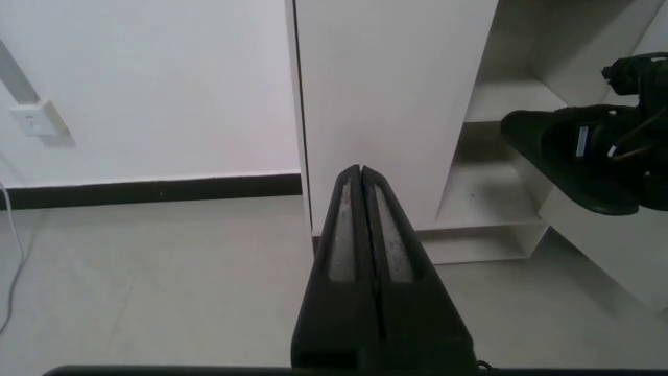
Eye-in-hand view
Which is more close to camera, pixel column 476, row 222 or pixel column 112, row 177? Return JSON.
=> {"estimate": "pixel column 476, row 222"}
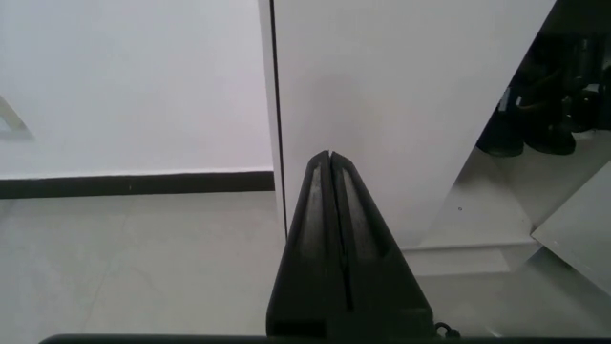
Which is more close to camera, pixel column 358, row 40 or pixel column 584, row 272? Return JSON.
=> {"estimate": "pixel column 358, row 40"}
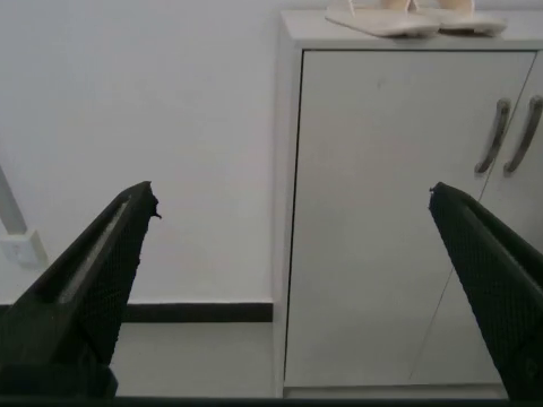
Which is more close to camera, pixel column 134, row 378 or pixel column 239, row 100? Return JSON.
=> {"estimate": "pixel column 239, row 100"}
